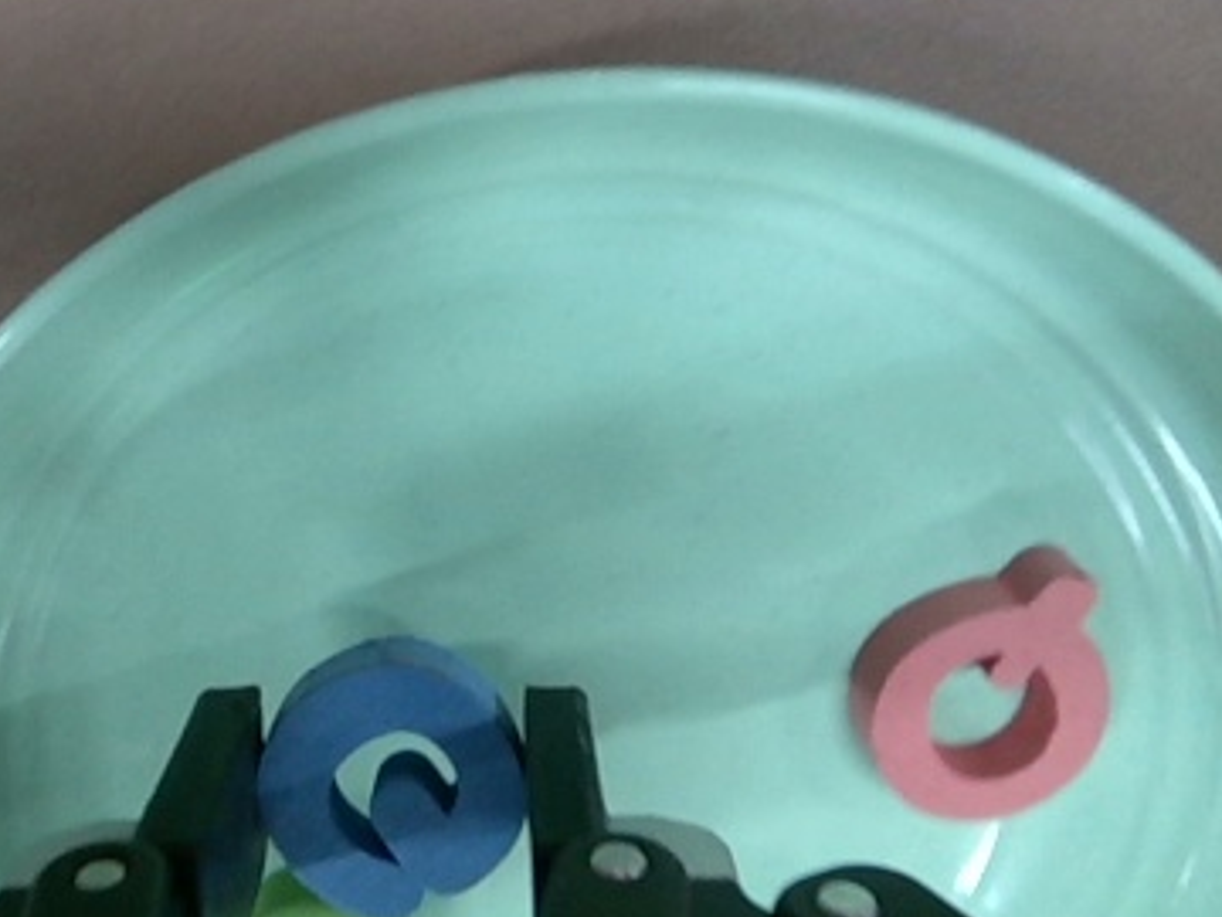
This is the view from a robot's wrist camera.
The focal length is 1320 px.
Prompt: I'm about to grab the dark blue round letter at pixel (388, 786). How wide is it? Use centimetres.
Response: 3.0 cm

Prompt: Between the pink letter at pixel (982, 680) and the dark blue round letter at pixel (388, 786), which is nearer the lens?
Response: The dark blue round letter

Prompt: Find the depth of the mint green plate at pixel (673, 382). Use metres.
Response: 0.166 m

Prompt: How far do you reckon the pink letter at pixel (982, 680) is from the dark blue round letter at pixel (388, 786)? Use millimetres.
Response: 86 mm

